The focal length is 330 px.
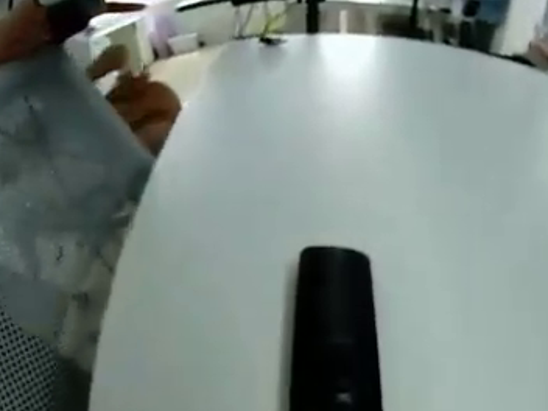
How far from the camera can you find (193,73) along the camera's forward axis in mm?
2956

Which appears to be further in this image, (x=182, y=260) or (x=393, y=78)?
(x=393, y=78)

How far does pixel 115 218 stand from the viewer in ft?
0.769

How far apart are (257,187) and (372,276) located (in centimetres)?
10.5

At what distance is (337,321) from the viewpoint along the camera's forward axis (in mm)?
121

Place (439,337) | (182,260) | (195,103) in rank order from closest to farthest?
(439,337) → (182,260) → (195,103)

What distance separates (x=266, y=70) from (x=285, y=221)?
12.69 inches

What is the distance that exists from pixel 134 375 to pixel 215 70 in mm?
452

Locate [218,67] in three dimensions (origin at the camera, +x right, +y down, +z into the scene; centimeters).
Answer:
(-9.3, -22.3, 49.3)

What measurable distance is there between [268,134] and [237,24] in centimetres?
392.8

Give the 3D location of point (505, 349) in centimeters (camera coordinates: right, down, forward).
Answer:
(11.4, 6.6, 12.2)

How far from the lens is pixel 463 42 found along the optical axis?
1857mm

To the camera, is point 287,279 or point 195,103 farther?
point 195,103

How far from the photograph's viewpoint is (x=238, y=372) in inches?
5.22

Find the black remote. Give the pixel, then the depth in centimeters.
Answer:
(338,385), 10.1 centimeters

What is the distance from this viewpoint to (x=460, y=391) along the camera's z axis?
11.1cm

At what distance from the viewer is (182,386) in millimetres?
129

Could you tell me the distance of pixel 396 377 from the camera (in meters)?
0.122
